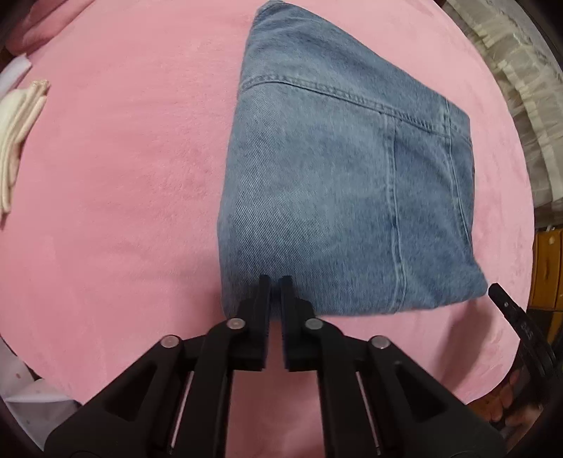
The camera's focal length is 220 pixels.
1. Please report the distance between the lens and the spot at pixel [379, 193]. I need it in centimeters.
17.4 cm
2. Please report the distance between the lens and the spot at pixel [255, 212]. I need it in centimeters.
14.7 cm
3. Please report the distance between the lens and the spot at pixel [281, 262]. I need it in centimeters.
14.7 cm
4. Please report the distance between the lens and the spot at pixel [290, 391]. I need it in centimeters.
16.8 cm
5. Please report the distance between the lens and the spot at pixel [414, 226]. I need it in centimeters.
18.0 cm
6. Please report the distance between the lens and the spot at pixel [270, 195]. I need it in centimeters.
15.0 cm
